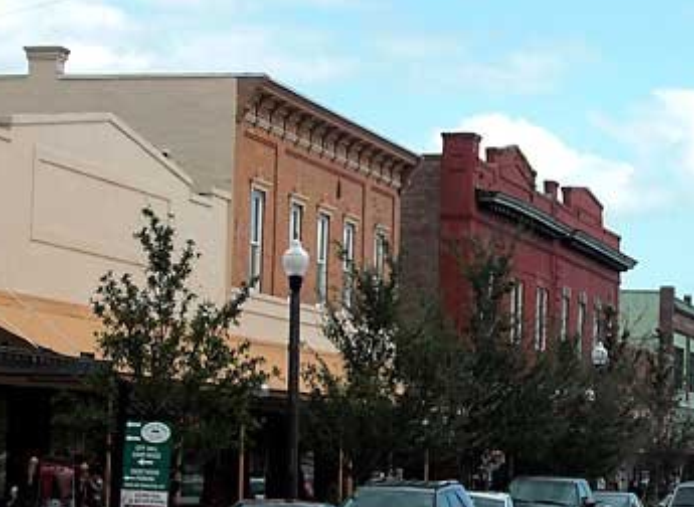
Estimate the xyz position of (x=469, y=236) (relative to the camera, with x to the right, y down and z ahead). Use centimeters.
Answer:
(354, -50, 5651)

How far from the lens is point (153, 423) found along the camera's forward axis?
2349 centimetres

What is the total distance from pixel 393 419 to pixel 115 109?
12.3m

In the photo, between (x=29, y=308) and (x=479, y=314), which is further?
(x=479, y=314)

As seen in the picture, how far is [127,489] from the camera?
77.2 feet

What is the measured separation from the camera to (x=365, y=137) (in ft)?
163

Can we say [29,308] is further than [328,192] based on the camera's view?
No

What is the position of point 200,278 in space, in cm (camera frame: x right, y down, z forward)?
(-310, 54, 4190)

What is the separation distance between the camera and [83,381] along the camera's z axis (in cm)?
2696

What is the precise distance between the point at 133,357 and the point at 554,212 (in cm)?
4224

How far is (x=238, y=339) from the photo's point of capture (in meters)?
40.6

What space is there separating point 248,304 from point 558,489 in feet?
26.2

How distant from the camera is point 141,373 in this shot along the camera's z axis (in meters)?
26.1

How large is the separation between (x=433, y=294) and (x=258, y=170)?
490 centimetres

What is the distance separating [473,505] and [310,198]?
12.5 meters

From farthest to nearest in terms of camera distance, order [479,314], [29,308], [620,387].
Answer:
[620,387] > [479,314] > [29,308]

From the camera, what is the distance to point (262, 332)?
43.9 m

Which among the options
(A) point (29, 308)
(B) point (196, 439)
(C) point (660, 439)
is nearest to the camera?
(B) point (196, 439)

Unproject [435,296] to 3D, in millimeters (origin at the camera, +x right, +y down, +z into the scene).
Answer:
(1974, 964, 43704)

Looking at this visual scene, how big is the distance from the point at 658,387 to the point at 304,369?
25.7 m

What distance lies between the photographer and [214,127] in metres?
43.8

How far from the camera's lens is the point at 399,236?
54.4m

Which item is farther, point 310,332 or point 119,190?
point 310,332
